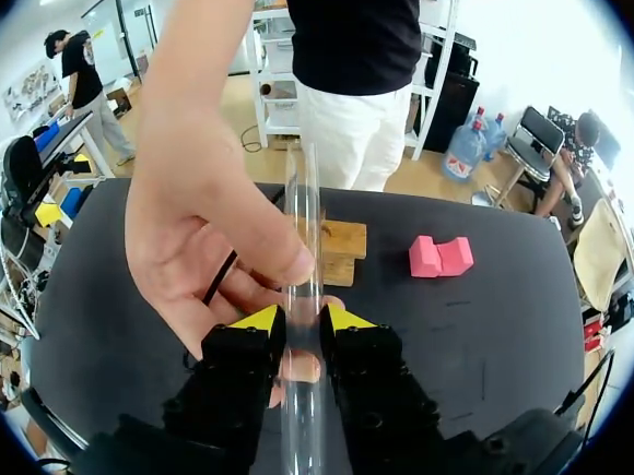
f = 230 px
Pixel (238,133) and pixel (126,280) differ in depth, and the closer of them is pixel (126,280).
Of the two, pixel (433,90) and pixel (366,119), the farther is pixel (433,90).
Seen from the camera, pixel (424,358) lies at a depth of 23 cm.
Seen from the camera, pixel (433,188) lies at a depth of 142 cm.
Measured from the camera, pixel (269,313) is 9 cm away.
The straight-line distance between pixel (366,119) and pixel (424,358) is 53 cm.
Between pixel (126,280) and pixel (238,133), the distance is 176 cm.
